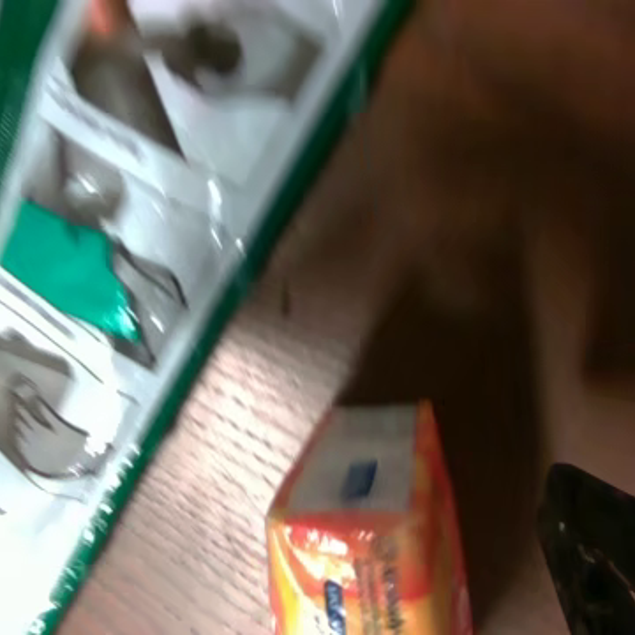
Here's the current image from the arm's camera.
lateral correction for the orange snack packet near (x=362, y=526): right
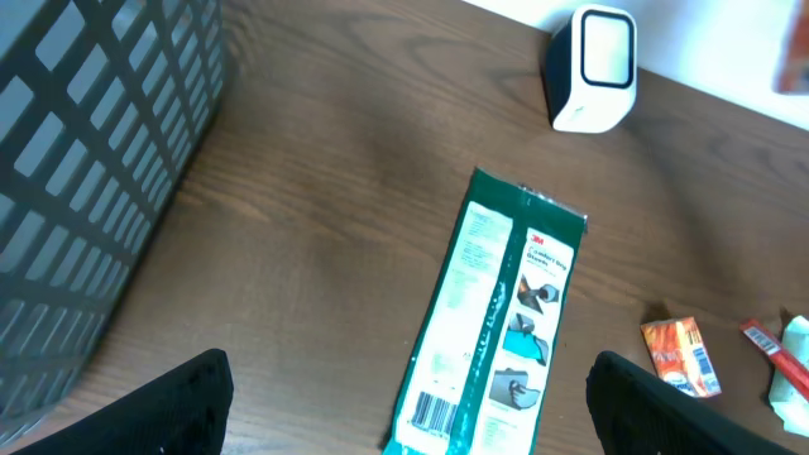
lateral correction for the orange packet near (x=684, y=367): right
